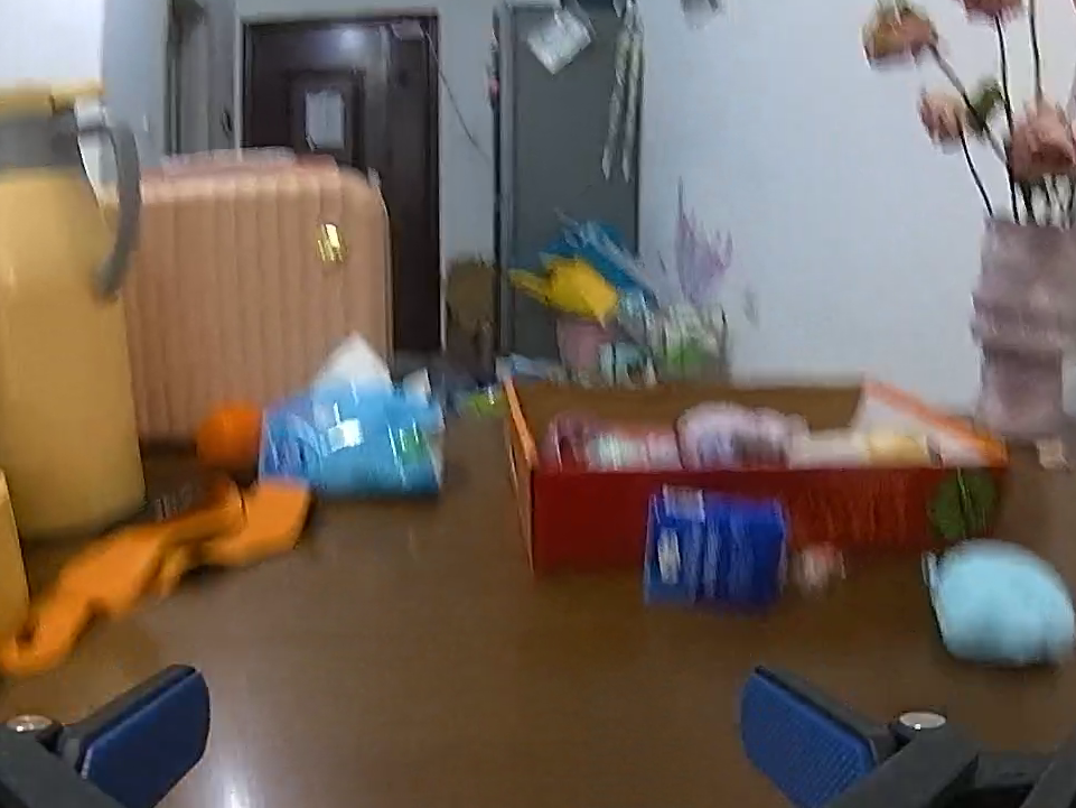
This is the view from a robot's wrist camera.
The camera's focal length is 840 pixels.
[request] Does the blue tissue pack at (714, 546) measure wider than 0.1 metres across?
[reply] Nope.
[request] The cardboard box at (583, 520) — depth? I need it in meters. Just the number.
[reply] 0.479
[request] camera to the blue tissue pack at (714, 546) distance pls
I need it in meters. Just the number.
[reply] 0.437
